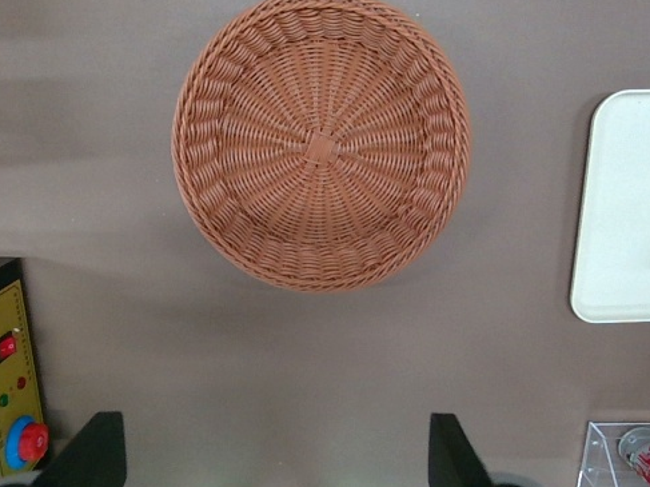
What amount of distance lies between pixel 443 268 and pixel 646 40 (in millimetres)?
315

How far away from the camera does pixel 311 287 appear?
550 mm

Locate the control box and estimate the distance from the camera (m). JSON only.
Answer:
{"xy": [3, 362], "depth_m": 0.553}

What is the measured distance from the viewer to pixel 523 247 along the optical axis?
0.597 m

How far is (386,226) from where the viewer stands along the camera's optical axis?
22.44 inches

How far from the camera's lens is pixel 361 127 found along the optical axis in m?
0.546

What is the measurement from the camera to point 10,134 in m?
0.556

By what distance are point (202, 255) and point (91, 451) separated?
479 millimetres

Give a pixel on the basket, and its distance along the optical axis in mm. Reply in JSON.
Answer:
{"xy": [320, 139], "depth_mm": 549}

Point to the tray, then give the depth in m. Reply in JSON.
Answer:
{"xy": [643, 215], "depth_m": 0.587}

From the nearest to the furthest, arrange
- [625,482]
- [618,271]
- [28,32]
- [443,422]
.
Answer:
[443,422]
[28,32]
[618,271]
[625,482]

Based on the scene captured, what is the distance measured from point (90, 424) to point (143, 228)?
47.8 centimetres

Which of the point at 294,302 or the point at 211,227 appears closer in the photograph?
the point at 211,227

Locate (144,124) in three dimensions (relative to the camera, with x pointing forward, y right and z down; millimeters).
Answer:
(556, -194, -127)

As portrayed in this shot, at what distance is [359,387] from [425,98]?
0.352m

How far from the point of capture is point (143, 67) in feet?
1.773

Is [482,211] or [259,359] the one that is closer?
[482,211]

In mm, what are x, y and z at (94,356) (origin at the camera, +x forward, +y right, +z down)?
(628, -284, 140)

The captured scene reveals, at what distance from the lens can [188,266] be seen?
23.57 inches

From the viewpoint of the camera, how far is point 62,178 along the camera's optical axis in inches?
22.43
